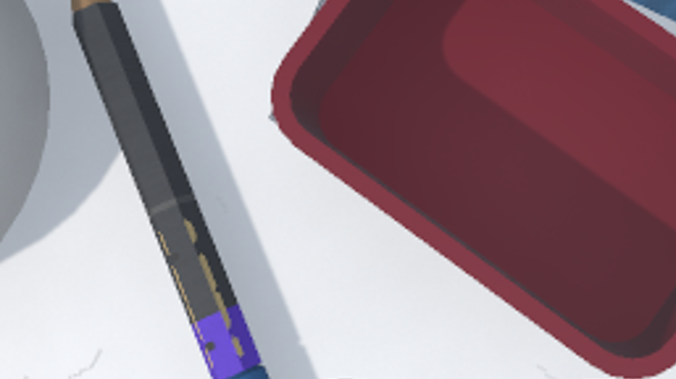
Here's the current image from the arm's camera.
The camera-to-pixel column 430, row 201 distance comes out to 21 cm.
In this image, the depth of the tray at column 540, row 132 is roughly 20 cm.
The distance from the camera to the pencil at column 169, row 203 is 21 cm.
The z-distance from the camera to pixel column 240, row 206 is 22 cm.
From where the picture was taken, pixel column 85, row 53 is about 22 cm away.
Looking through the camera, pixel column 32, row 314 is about 22 cm away.
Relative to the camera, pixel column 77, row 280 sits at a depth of 22 cm.
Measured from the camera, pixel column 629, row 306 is 20 cm away.
